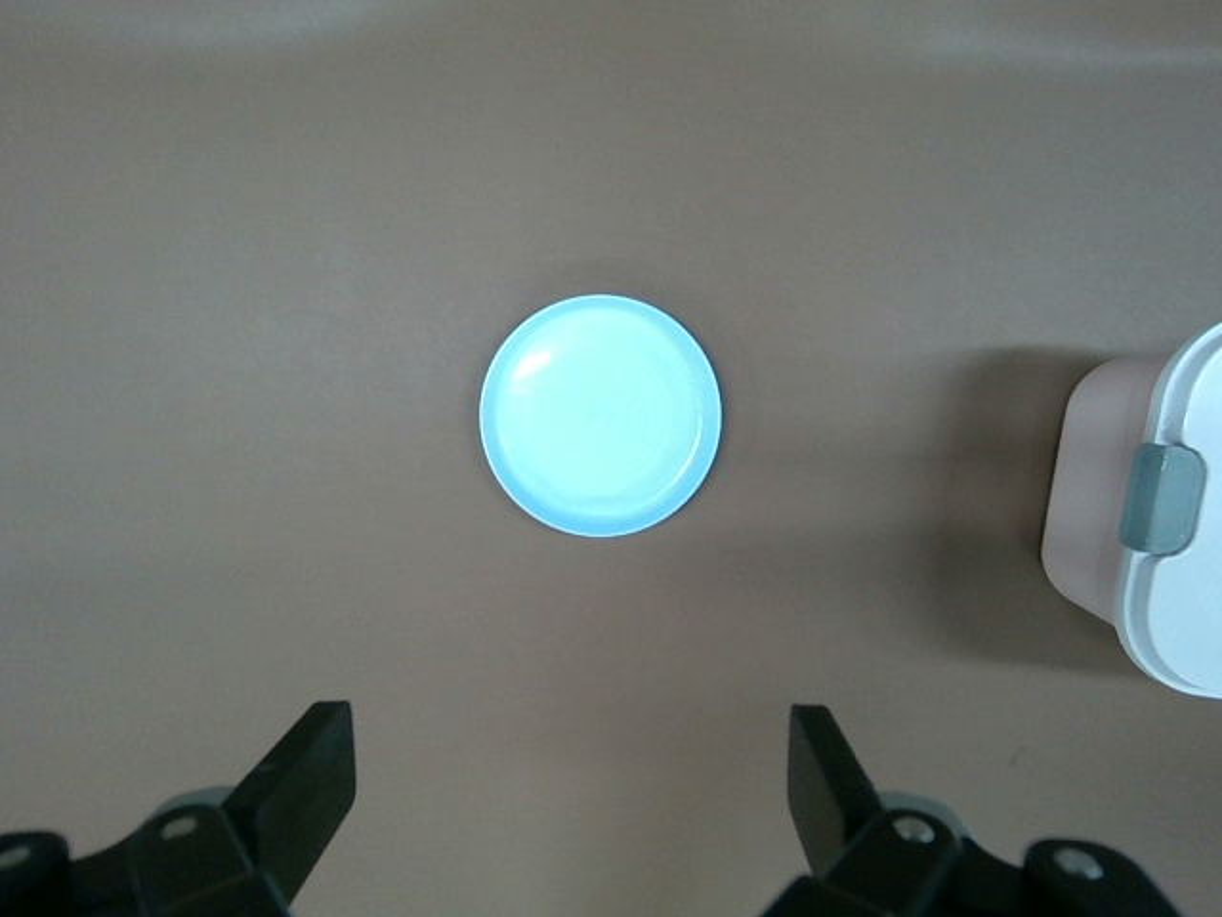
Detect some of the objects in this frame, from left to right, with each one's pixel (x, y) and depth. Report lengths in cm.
light blue plate: [600, 415]; 58.3 cm
white plastic food container: [1133, 535]; 44.5 cm

